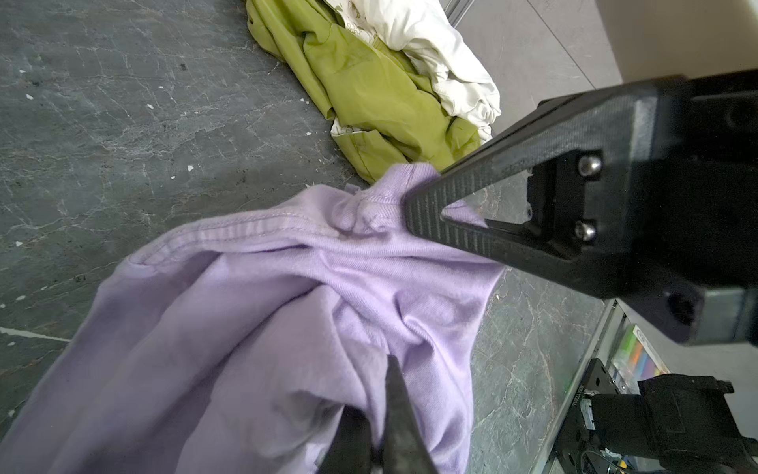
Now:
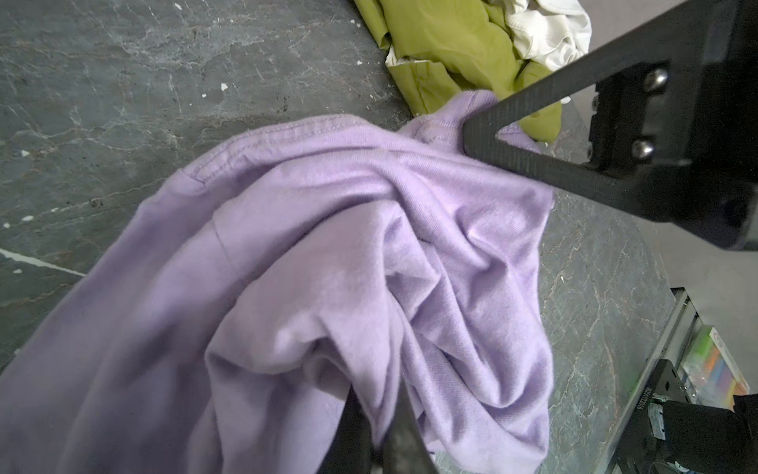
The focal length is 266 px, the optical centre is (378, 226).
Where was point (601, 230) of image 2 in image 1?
hidden
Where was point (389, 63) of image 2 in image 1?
[333, 132]
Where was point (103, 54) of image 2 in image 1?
[86, 153]
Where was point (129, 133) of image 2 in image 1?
[108, 216]
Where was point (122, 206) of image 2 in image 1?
[102, 278]
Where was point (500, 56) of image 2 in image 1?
[429, 116]
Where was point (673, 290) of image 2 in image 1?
hidden
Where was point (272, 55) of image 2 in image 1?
[232, 136]
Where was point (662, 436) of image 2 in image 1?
[592, 427]
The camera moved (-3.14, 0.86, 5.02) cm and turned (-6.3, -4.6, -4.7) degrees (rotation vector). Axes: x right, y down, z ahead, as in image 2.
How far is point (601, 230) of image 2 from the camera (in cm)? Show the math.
In image 1: hidden, so can't triangulate
Depth by eye ≈ 41.8 cm
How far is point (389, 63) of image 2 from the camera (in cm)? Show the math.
In image 1: (333, 132)
Lens distortion: small, but non-square pixels can throw off triangulation
Depth by eye ≈ 29.0 cm
